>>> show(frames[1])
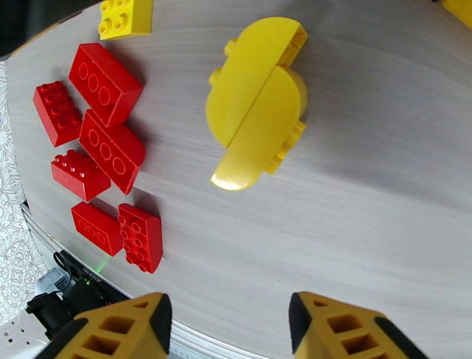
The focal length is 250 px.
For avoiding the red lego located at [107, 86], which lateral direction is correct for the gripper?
right
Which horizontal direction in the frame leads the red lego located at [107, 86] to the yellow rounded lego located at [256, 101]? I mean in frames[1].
right
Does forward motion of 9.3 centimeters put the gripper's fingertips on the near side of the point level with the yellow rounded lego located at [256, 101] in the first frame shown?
No
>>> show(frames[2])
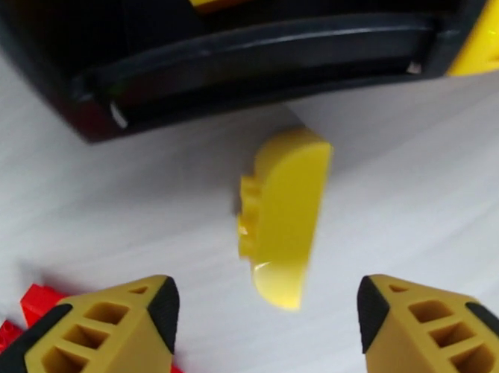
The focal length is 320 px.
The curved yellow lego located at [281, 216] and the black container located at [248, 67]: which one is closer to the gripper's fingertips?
curved yellow lego
